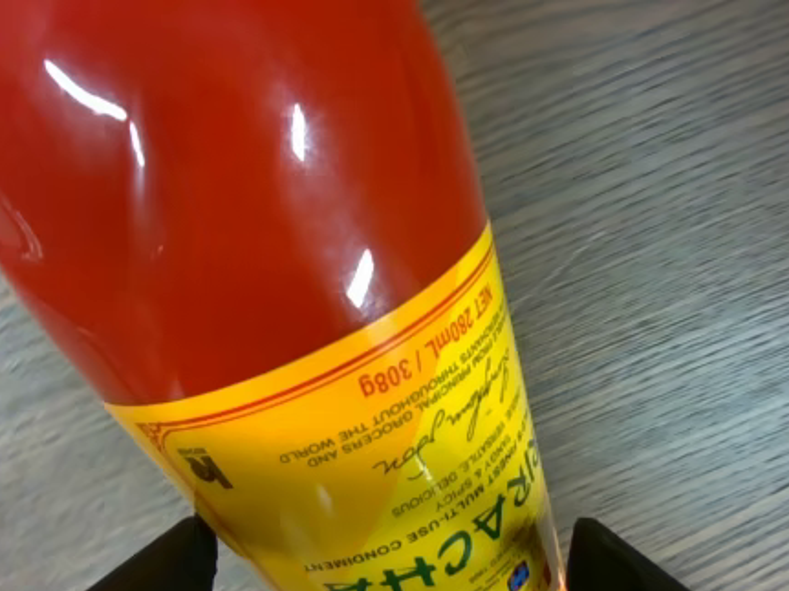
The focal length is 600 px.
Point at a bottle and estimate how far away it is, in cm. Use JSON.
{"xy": [204, 152], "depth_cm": 6.9}
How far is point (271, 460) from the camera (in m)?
0.08
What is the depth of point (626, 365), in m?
0.14
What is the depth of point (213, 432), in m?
0.08
